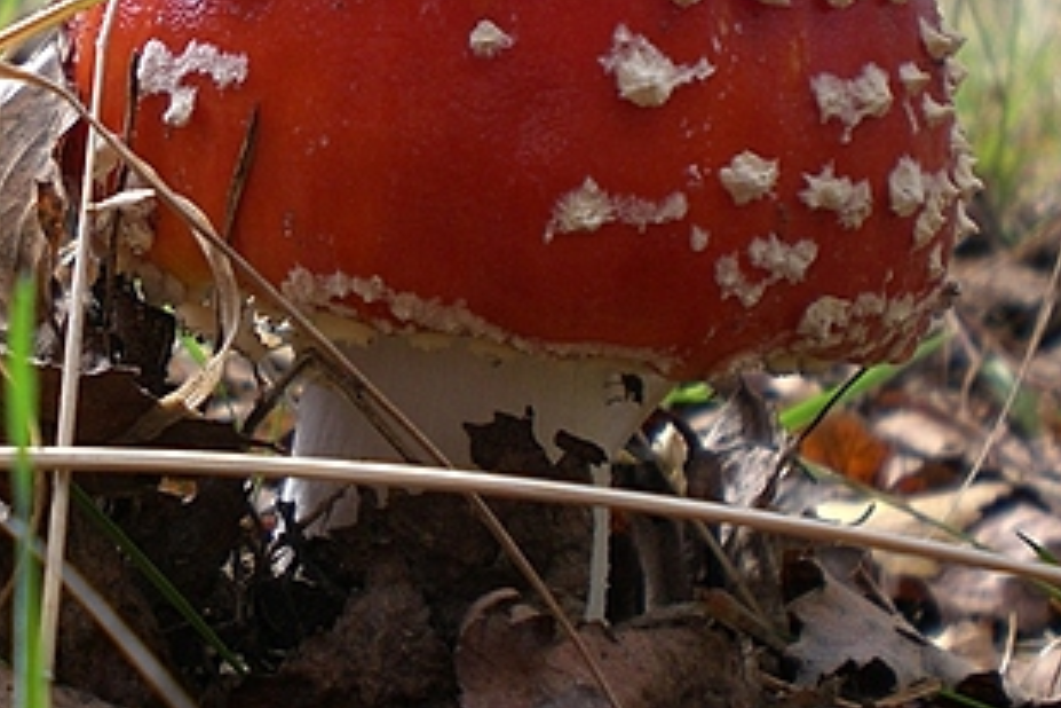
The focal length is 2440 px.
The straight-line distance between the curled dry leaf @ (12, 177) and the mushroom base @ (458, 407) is 5.1 centimetres.
